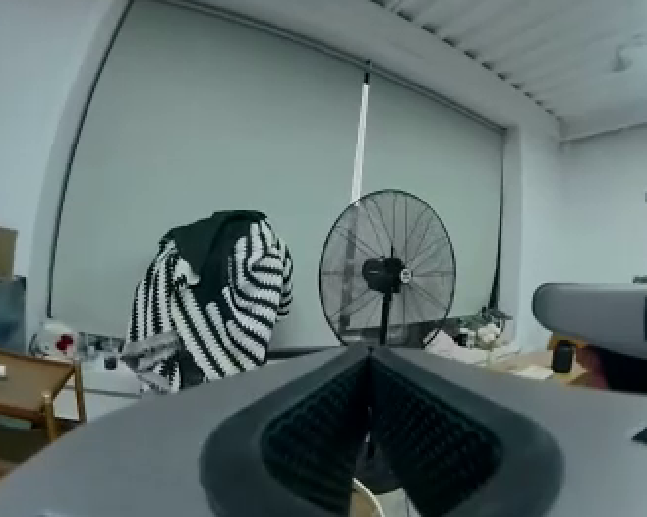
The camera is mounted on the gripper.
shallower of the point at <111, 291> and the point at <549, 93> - The point at <111, 291>
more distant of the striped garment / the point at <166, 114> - The point at <166, 114>
